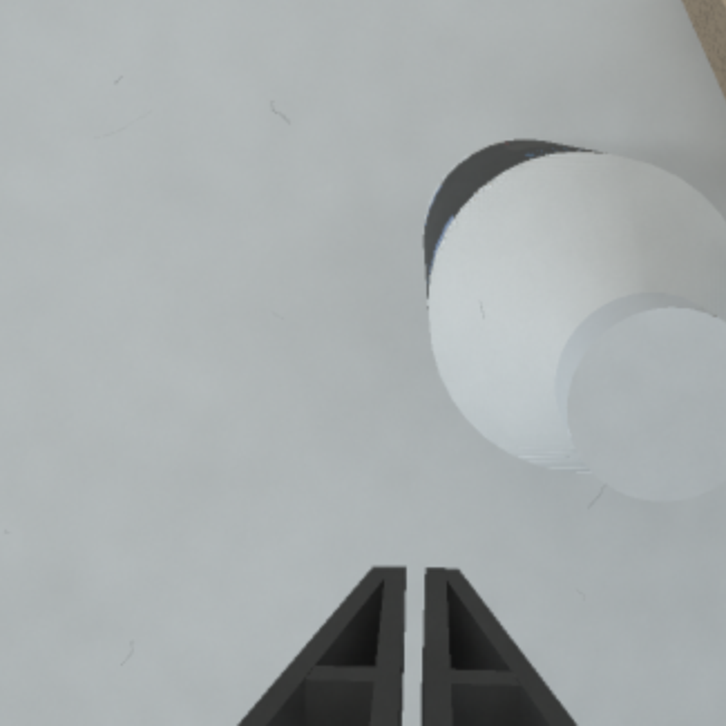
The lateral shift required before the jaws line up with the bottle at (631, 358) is 3.1 centimeters to the right.
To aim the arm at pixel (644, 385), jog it 3.4 centimeters to the right and 1.8 centimeters up.
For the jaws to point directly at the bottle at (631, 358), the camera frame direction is up.
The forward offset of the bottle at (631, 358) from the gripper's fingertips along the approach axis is 4.1 centimeters.
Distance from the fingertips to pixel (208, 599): 29.8 centimeters.
